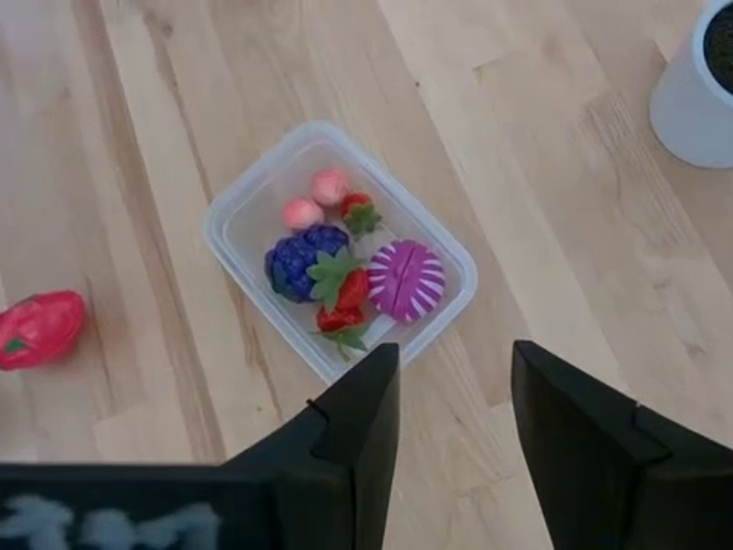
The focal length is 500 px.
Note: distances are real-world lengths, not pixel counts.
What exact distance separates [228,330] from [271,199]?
10.4 cm

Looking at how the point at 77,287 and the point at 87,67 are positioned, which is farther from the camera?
the point at 87,67

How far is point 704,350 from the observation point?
1.045ft

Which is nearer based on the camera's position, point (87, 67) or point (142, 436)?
point (142, 436)

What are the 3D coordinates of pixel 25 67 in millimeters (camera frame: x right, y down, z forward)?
(-309, -188, 473)

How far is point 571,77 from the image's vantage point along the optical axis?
37.9 centimetres

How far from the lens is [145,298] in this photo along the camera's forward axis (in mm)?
400

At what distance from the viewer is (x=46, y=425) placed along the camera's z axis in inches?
15.40

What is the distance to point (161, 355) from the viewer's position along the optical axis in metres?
0.388

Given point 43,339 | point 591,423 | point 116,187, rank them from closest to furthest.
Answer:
point 591,423 → point 43,339 → point 116,187

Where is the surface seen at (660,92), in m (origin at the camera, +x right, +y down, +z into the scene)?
(0.215, -0.134, 0.343)

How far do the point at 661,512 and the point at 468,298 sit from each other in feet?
0.838

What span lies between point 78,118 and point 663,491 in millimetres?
515

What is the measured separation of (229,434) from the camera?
1.197 ft

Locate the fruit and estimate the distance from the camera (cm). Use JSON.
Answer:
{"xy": [37, 327], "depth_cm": 36.6}

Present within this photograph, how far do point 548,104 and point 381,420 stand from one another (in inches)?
14.49

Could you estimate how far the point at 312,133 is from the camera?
0.349 meters

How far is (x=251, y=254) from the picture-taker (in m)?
0.392
